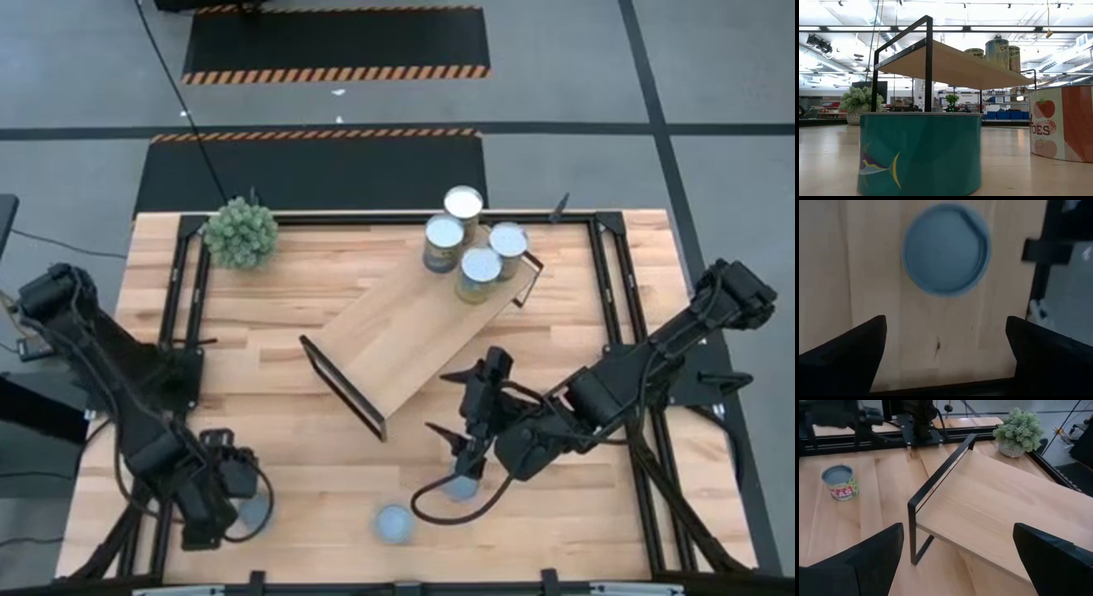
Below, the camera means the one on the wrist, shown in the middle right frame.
Is the grey-topped can at pixel 946,249's width bigger than 0.02 meters? Yes or no? -> yes
